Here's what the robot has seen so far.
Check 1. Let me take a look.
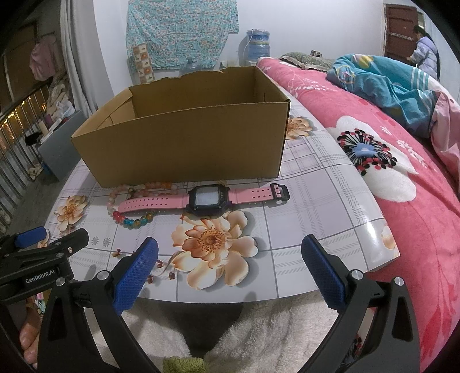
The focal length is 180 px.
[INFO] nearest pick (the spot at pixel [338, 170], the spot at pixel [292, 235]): The spot at pixel [292, 235].
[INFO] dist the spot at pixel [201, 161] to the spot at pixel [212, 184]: 0.04 m.
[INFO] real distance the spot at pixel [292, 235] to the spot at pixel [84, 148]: 0.29 m.
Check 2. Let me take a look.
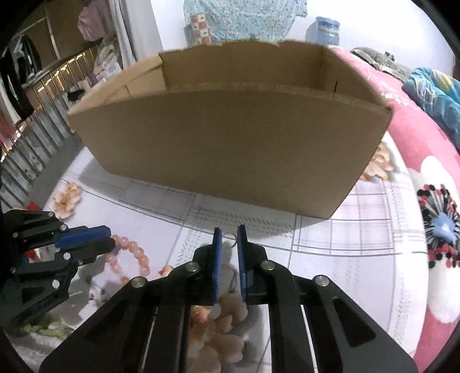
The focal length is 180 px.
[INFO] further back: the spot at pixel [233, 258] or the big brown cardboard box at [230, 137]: The spot at pixel [233, 258].
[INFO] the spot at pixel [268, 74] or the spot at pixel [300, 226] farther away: The spot at pixel [268, 74].
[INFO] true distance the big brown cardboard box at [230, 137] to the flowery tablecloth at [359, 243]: 0.13 m.
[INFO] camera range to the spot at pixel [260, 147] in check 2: 0.09 m.
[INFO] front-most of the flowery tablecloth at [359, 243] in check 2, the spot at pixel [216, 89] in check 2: The spot at pixel [216, 89] in check 2.
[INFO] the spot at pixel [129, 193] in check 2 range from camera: 0.18 m.
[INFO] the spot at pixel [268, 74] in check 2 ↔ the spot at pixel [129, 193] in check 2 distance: 0.26 m.
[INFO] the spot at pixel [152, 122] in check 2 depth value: 0.10 m.
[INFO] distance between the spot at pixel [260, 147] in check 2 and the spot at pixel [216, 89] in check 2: 0.04 m.
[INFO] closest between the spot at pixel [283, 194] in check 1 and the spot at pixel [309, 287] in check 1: The spot at pixel [309, 287] in check 1.
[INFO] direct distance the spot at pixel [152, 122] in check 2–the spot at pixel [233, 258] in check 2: 0.11 m.
